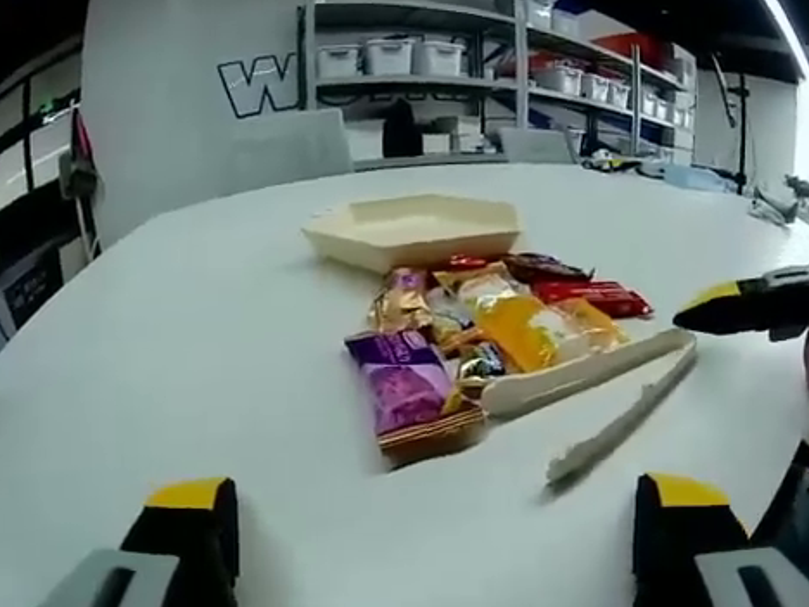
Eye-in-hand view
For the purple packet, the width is 3.3 centimeters.
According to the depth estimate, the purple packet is 16.0 centimeters from the camera.
